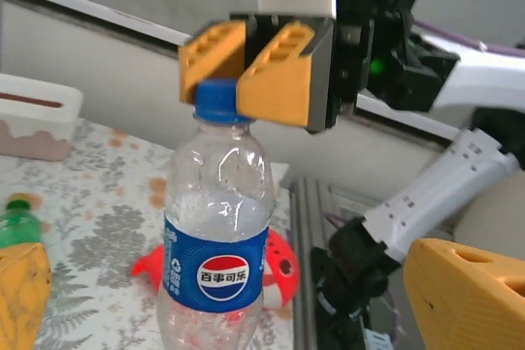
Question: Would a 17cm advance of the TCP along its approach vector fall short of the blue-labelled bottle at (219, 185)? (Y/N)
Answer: N

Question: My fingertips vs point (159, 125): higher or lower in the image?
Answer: lower

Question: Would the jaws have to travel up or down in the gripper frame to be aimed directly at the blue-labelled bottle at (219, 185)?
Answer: down

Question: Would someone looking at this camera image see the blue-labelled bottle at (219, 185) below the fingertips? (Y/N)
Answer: N

